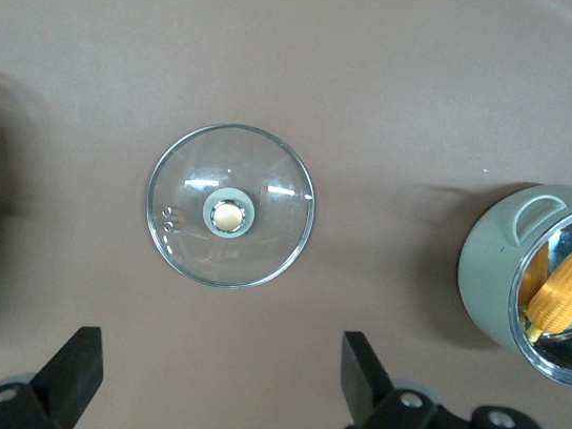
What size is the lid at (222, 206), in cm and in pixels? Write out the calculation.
Physical size ≈ 24.1 cm
Edges: (147, 206), (313, 206)
Size in the image = 313 - 147 = 166 px
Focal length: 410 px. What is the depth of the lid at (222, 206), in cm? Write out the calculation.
Depth = focal length * physical size / size in the image = 410 * 24.1 / 166 = 59.5 cm
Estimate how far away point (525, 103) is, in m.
0.579
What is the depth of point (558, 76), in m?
0.575
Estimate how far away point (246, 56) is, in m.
0.562
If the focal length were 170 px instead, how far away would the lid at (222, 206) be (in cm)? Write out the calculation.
Depth = focal length * physical size / size in the image = 170 * 24.1 / 166 = 24.7 cm
